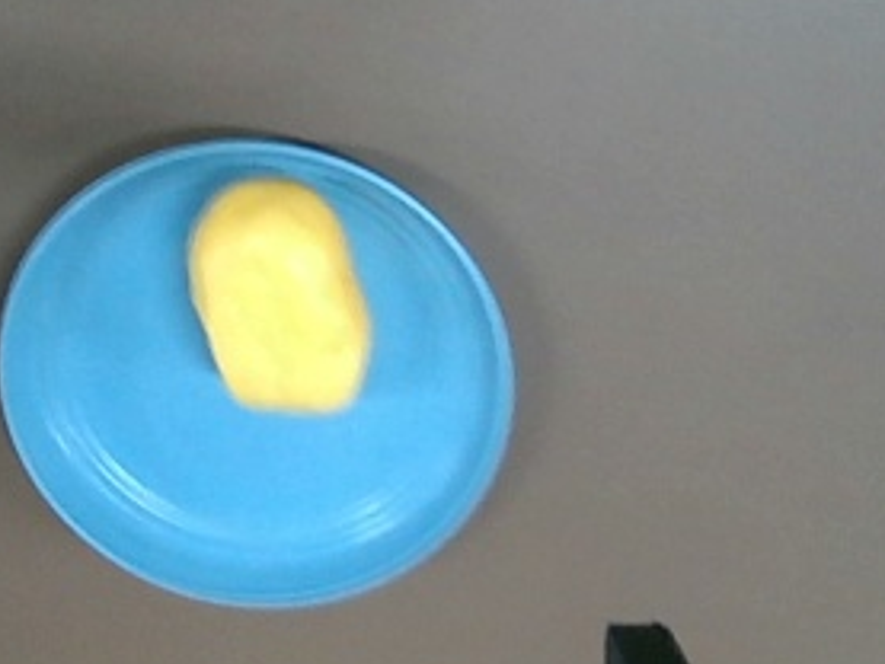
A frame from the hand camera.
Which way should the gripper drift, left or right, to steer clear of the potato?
right
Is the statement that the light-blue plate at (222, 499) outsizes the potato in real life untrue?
no
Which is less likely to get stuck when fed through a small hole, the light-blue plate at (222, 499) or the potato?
the potato
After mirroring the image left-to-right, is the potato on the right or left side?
right
